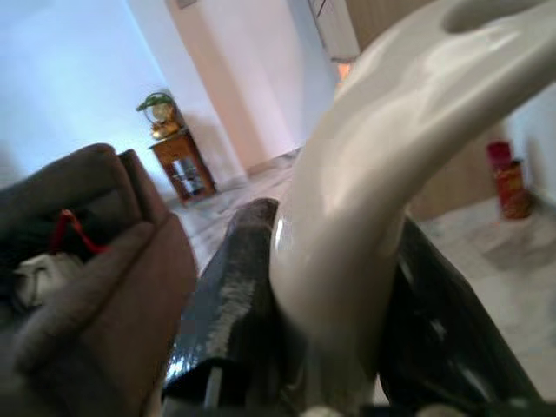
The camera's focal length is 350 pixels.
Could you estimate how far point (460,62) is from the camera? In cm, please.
Looks like 6.7 centimeters.
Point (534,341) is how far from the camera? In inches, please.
Maybe 36.2 inches.
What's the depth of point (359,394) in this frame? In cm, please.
About 6.9 centimeters from the camera.
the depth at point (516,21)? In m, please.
0.063 meters, roughly.
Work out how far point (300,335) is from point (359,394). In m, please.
roughly 0.018 meters
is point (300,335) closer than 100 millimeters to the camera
yes
